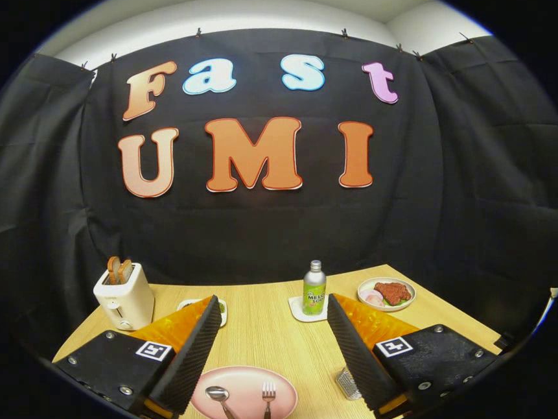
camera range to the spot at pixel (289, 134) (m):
0.76
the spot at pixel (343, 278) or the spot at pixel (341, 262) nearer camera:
spot at pixel (343, 278)
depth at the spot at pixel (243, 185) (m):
0.78
